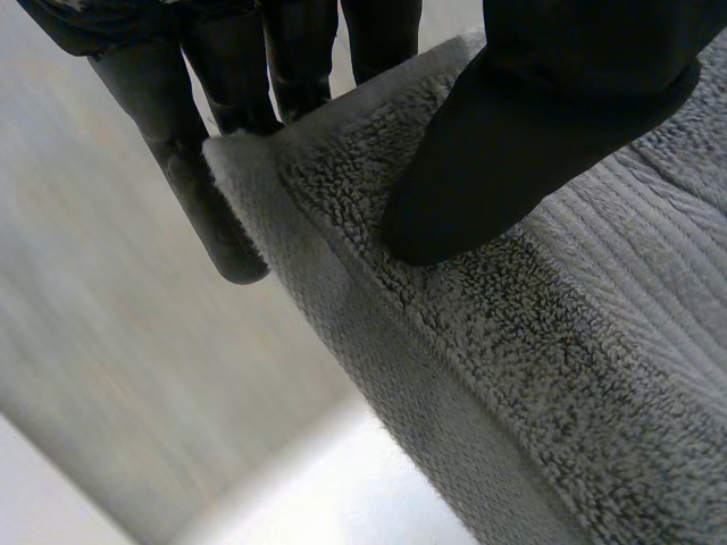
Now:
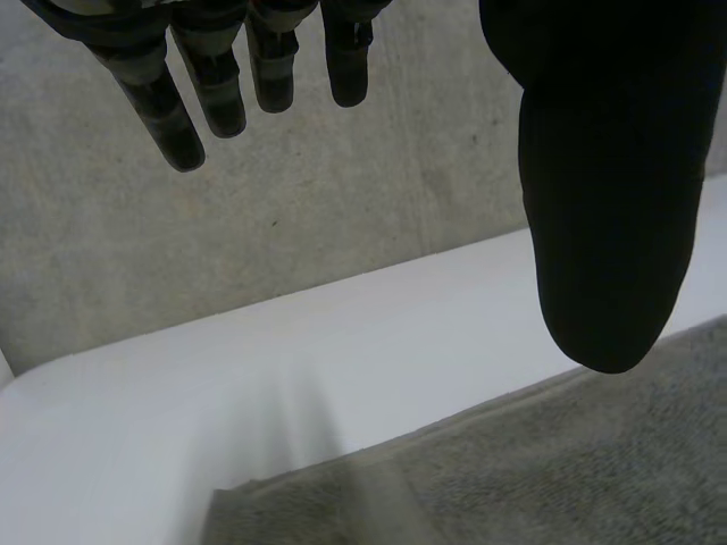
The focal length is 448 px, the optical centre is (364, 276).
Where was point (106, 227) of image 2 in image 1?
[204, 405]
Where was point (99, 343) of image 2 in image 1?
[238, 518]
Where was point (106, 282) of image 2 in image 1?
[223, 457]
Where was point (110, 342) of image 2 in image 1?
[248, 512]
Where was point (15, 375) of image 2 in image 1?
out of view
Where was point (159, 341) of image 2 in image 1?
[298, 496]
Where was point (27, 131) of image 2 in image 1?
[102, 348]
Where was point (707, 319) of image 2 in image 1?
out of view
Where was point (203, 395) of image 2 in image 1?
out of view
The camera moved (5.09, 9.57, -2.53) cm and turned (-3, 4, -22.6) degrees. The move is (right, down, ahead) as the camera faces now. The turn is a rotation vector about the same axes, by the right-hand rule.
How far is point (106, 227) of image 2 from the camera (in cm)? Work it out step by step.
Same point in image 1: (204, 405)
Lens distortion: small
Without the rotation = (204, 405) rotated by (3, -4, 22.6) degrees = (136, 306)
Disparity in y = 306 − 227 = 79 px
Pixels from centre = 306 − 276 = 30 px
Depth = (focal length × move down − pixels from centre × move ahead) / disparity = (448 × 9.57 − 30 × (-2.53)) / 79 = (4287.36 − (-75.9)) / 79 = 4363.26 / 79 = 55.2 cm
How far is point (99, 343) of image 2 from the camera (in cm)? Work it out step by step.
Same point in image 1: (238, 518)
Lens distortion: small
Without the rotation = (238, 518) rotated by (3, -4, 22.6) degrees = (127, 423)
Disparity in y = 423 − 343 = 80 px
Pixels from centre = 423 − 276 = 147 px
Depth = (focal length × move down − pixels from centre × move ahead) / disparity = (448 × 9.57 − 147 × (-2.53)) / 80 = (4287.36 − (-371.91)) / 80 = 4659.27 / 80 = 58.2 cm
